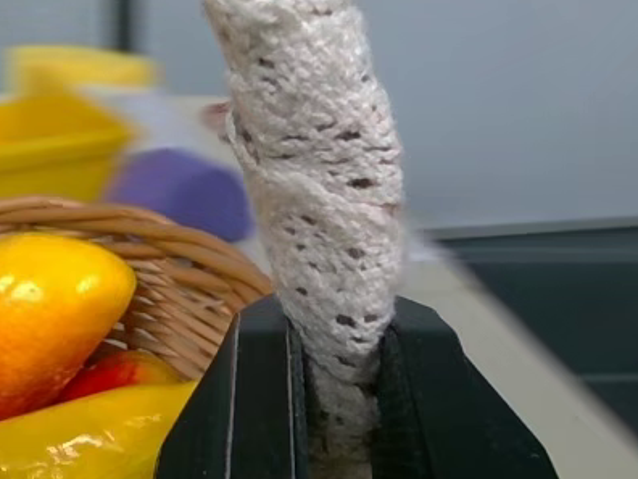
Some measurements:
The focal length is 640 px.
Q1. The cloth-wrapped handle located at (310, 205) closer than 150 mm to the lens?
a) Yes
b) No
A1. a) Yes

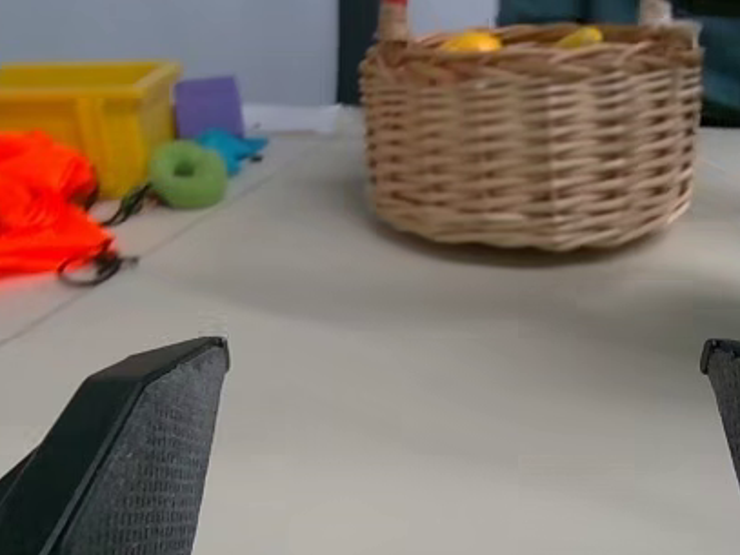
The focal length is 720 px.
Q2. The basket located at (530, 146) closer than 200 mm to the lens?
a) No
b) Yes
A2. a) No

